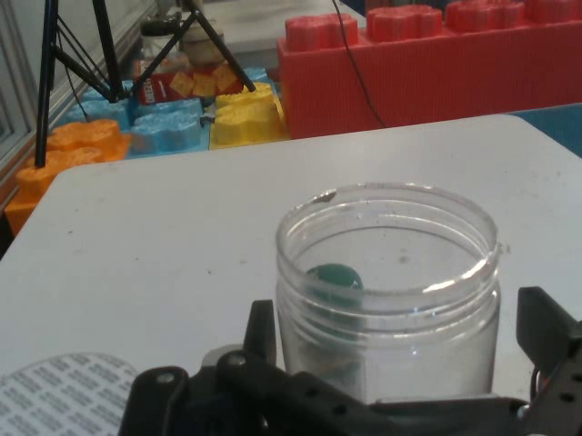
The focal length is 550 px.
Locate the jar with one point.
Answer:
(390, 291)

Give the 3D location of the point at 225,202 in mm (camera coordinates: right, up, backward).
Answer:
(-69, 15, -561)

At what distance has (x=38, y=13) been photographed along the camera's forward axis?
1156 mm

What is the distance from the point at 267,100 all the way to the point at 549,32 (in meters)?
0.49

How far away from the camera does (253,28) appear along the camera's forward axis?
1.41 metres

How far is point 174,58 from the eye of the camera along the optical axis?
3.560 feet

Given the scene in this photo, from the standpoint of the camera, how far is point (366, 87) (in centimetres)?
91.3

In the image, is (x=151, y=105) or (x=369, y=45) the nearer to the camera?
(x=369, y=45)

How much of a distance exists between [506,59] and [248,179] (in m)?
0.56

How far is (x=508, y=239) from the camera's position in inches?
18.19

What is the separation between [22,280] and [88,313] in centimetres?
9.0

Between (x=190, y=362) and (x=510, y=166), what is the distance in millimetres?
398

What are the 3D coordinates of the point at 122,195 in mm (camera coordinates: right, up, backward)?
(-184, 22, -595)

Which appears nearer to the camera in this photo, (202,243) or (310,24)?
(202,243)

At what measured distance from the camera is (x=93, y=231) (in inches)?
20.88

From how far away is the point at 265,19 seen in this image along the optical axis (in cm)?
151.6

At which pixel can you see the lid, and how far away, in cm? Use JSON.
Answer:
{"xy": [62, 397], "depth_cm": 18.9}

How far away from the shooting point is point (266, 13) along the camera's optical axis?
1603mm

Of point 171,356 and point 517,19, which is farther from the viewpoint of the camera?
point 517,19
